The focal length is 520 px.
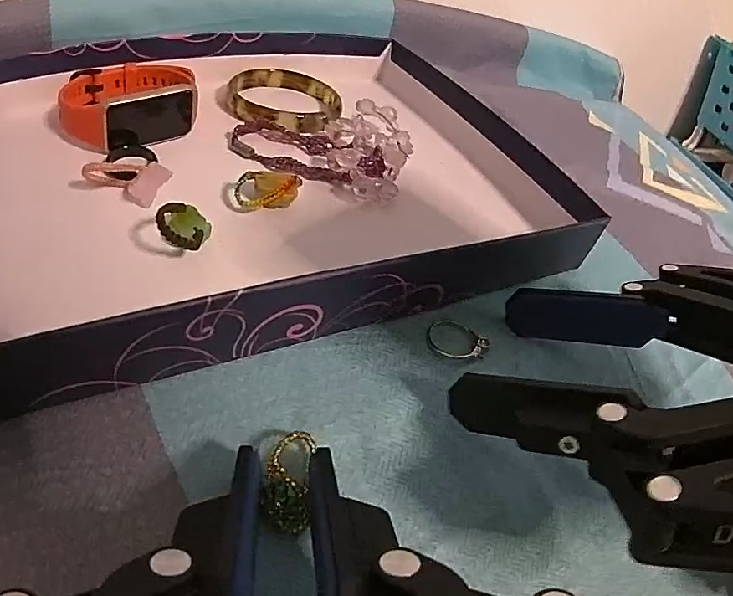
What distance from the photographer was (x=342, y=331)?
0.541 feet

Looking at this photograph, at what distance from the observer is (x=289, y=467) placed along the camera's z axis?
0.417 feet

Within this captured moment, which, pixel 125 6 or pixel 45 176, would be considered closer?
pixel 45 176

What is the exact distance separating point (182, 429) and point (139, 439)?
0.012 meters

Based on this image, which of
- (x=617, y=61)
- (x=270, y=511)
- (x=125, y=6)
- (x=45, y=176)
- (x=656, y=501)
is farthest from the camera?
(x=617, y=61)

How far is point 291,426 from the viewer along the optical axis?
0.447 feet

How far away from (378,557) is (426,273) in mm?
98

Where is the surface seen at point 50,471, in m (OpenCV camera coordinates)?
(-0.078, 0.043, 0.105)

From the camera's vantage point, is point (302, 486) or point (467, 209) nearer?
point (302, 486)

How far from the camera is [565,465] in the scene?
15.4cm

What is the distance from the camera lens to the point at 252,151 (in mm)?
214

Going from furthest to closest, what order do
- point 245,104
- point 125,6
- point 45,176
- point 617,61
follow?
point 617,61
point 125,6
point 245,104
point 45,176

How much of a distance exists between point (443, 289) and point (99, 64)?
202mm

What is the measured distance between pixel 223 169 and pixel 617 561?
0.683 ft

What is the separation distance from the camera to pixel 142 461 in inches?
4.56

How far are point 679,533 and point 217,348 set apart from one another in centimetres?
12.2

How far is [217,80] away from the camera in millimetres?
254

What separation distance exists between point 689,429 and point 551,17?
52.2 centimetres

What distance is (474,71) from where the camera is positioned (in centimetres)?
45.0

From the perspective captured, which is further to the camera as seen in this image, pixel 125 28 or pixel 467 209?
pixel 125 28

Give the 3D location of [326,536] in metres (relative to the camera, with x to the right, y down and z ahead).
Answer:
(-0.006, 0.043, 0.086)

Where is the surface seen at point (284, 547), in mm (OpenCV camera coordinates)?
(-18, 60, 113)

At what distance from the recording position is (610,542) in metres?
0.138
